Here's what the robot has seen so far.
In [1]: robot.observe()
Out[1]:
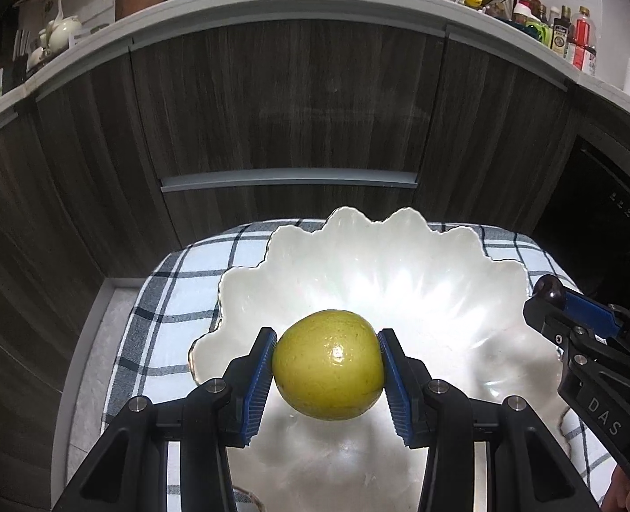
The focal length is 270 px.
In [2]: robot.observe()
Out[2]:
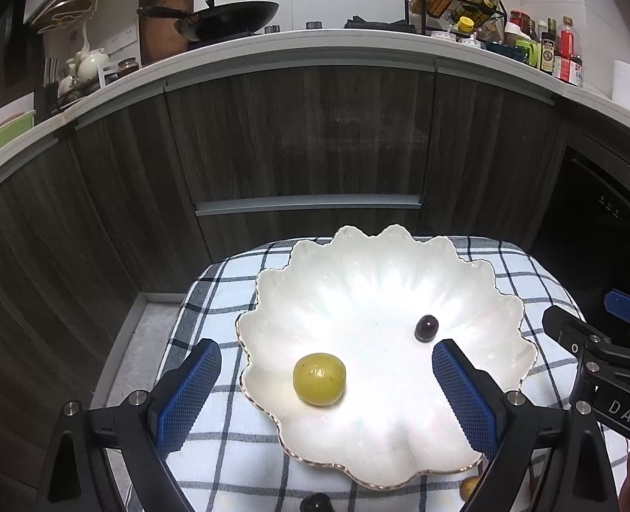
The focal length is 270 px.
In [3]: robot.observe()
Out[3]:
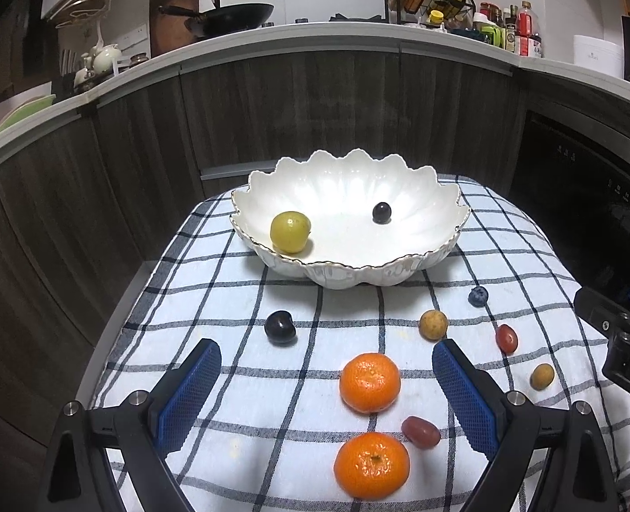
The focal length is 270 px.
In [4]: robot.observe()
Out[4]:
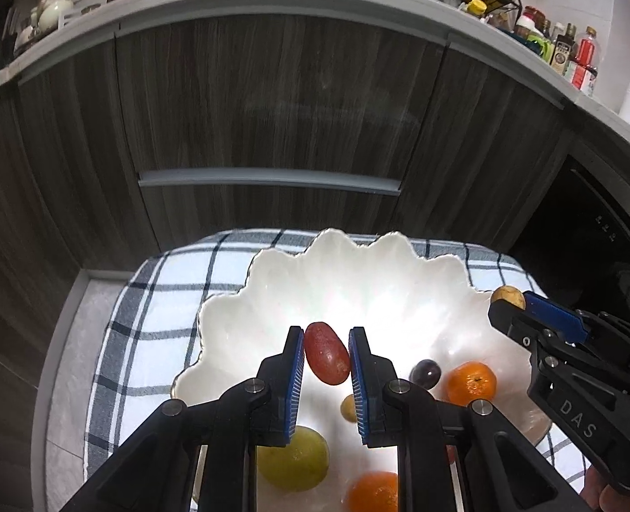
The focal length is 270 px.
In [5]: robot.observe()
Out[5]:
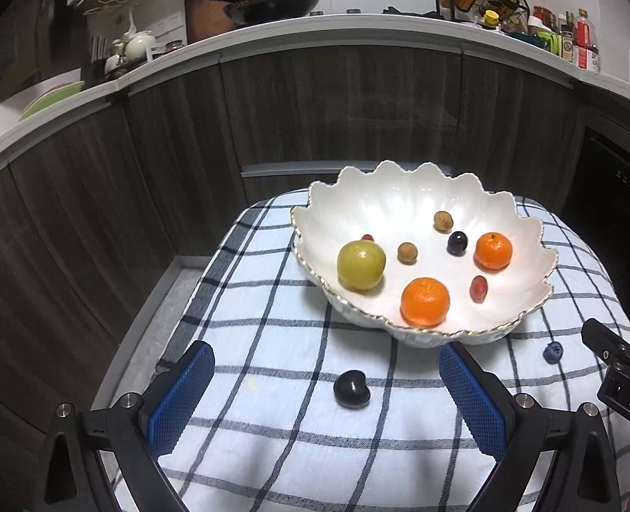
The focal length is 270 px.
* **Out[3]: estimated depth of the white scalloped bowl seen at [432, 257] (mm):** 234
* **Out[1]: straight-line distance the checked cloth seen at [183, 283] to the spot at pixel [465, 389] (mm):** 290
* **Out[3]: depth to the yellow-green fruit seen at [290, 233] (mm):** 294
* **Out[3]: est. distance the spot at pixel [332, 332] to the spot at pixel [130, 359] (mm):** 206
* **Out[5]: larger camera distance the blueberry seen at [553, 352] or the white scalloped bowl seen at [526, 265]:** white scalloped bowl
